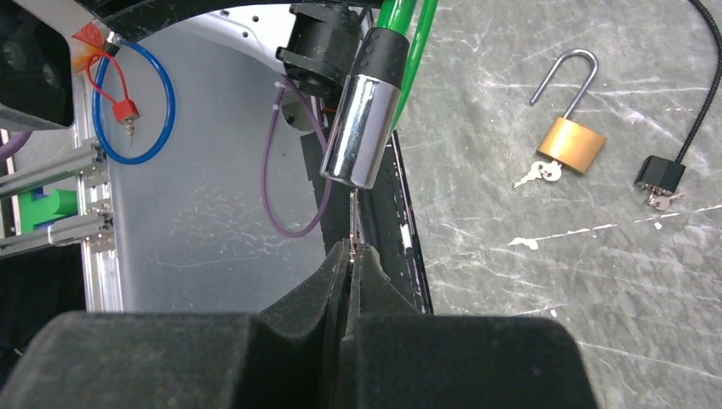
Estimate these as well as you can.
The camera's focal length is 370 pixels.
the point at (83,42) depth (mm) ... 617
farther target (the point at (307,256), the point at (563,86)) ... point at (307,256)
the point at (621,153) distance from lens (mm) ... 403
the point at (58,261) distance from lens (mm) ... 848
